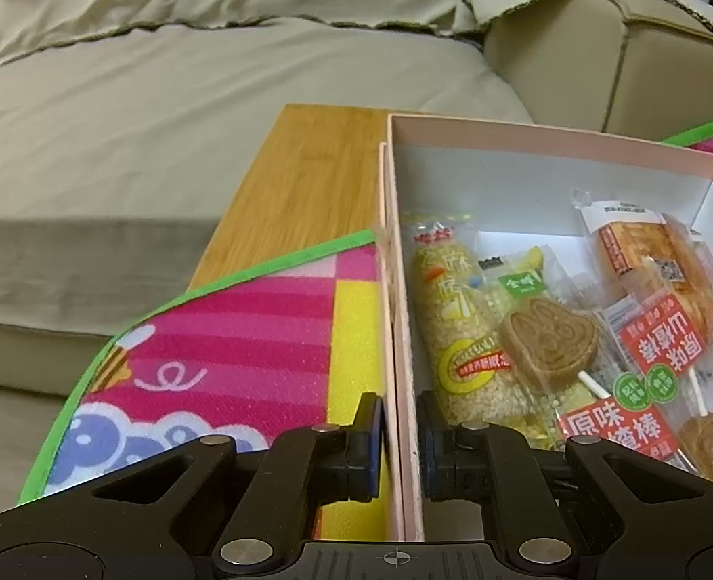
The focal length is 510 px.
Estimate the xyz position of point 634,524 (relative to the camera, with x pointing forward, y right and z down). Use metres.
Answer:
(0.058, 0.038, 0.033)

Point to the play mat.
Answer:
(258,323)

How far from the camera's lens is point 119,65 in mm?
668

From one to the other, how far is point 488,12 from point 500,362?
0.639 m

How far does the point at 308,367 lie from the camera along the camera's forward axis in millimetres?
200

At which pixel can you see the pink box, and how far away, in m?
(536, 133), 0.220 m

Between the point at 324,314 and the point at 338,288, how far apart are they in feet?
0.059

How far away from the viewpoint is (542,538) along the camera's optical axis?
6.0 centimetres

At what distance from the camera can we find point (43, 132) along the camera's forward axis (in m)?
0.535

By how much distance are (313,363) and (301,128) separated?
0.238m

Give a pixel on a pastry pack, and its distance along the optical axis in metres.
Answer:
(658, 262), 0.201 metres

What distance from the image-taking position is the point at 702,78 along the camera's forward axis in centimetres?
34.7

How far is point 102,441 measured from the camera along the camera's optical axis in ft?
0.549

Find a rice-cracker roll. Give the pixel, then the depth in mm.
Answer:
(462,350), 175 mm

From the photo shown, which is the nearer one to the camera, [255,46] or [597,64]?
[597,64]

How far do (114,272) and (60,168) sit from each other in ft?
0.461

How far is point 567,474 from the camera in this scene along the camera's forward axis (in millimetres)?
80

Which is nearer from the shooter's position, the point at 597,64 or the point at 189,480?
the point at 189,480

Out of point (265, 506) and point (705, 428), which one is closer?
point (265, 506)

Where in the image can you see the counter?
[313,154]

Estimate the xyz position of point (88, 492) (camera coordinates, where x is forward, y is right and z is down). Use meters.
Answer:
(0.069, -0.044, 0.033)

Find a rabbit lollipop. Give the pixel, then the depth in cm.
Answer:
(550, 340), 16.8 cm

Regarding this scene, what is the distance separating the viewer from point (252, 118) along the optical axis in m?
0.537
